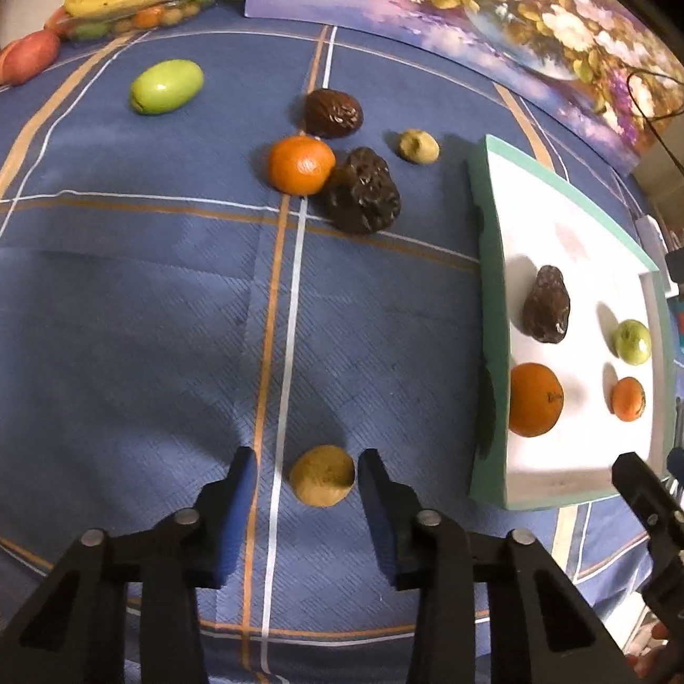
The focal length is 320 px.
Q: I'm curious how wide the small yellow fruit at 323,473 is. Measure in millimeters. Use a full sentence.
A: To grasp the small yellow fruit at 323,473, the gripper must open about 26 millimeters.
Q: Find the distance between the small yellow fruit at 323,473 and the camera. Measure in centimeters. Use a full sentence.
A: From where the picture was taken, the small yellow fruit at 323,473 is about 11.9 centimeters away.
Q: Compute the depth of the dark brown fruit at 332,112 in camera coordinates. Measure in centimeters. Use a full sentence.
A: The distance from the camera to the dark brown fruit at 332,112 is 13.9 centimeters.
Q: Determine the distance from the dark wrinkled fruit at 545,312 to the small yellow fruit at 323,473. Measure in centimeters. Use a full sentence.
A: The real-world distance between the dark wrinkled fruit at 545,312 and the small yellow fruit at 323,473 is approximately 14.3 centimeters.
